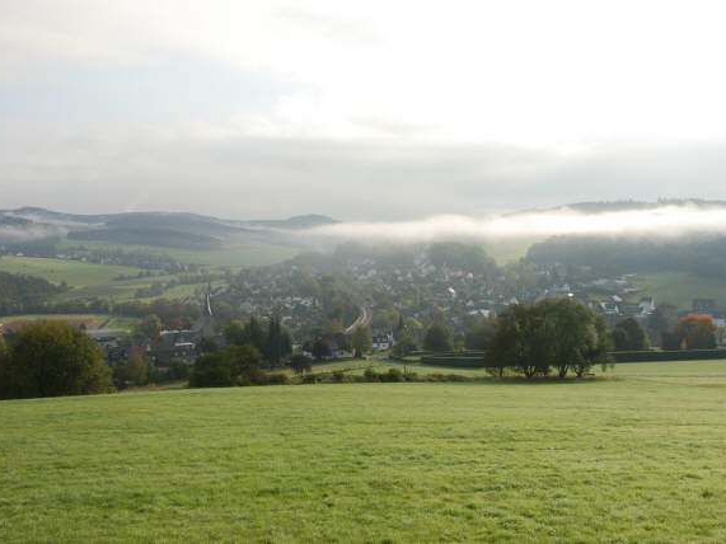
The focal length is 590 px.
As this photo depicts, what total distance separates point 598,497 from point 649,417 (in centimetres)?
1341

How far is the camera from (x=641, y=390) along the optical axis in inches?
1621

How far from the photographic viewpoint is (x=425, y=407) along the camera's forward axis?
2886 cm

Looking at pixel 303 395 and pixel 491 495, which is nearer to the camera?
pixel 491 495

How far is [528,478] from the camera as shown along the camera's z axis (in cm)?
1451

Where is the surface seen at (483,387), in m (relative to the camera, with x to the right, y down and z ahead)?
(9.42, 8.99, 45.47)

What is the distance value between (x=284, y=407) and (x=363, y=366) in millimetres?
48223

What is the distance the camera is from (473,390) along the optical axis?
4066 cm

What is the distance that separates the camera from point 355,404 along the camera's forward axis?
98.6 ft

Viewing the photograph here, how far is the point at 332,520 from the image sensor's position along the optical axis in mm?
11939

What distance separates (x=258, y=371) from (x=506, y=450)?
1669 inches

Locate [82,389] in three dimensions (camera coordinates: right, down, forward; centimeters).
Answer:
(-2344, 984, 4926)

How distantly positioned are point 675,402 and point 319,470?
24.9 metres

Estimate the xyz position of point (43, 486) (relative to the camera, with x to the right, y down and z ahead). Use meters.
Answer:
(-7.96, 5.35, 14.74)

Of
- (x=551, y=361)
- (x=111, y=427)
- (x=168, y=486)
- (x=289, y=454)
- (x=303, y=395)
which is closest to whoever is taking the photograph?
(x=168, y=486)

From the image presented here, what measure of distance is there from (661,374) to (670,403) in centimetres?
3474

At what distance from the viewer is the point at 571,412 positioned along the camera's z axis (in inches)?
1045

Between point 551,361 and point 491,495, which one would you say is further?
point 551,361

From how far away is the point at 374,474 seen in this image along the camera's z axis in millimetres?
14994

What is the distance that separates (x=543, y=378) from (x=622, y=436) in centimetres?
3986

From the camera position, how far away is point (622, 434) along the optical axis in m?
20.2

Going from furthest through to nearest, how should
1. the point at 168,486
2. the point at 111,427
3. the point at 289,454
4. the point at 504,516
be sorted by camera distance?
1. the point at 111,427
2. the point at 289,454
3. the point at 168,486
4. the point at 504,516

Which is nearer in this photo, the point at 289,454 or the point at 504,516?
the point at 504,516
